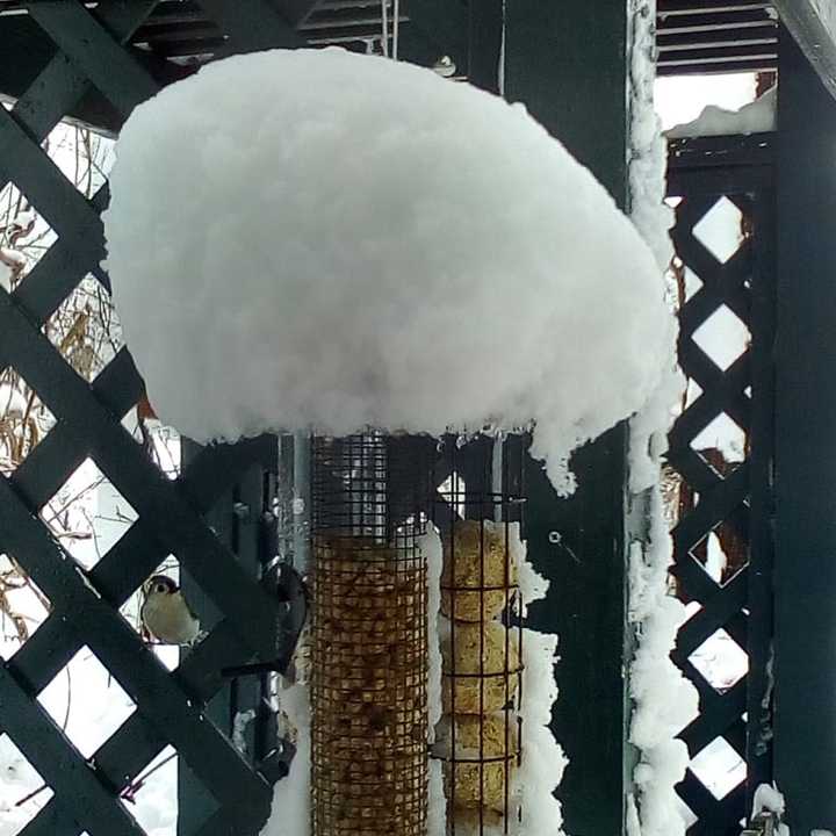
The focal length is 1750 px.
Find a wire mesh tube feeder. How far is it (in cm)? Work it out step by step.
Location: (397, 639)
Opposite edges: (408, 437), (418, 834)
Span in the image = sqrt((418 - 408)**2 + (834 - 437)**2) = 397 px
Real span ~ 37.8 cm
Depth = focal length * real span / span in the image = 1750 * 37.8 / 397 = 166.6 cm
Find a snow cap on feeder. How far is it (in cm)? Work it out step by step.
Location: (374, 258)
Opposite edges: (114, 197), (671, 332)
Span in the image = sqrt((671 - 114)**2 + (332 - 197)**2) = 573 px
Real span ~ 44.5 cm
Depth = focal length * real span / span in the image = 1750 * 44.5 / 573 = 135.9 cm
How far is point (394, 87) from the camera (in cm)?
136.7
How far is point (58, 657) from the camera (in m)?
2.279
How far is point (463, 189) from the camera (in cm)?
134.0
